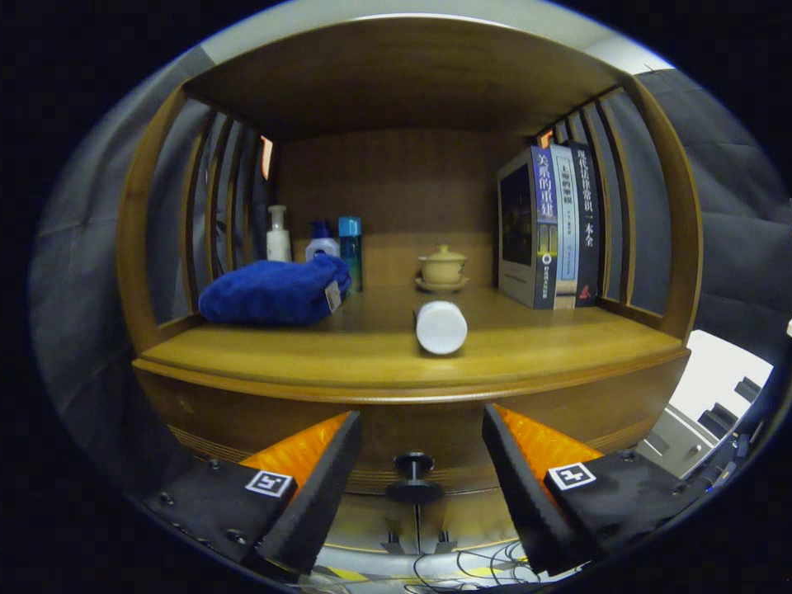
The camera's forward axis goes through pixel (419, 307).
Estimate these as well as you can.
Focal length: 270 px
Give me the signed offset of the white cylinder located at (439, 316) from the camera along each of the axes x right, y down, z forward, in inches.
0.6, 0.3, 7.8

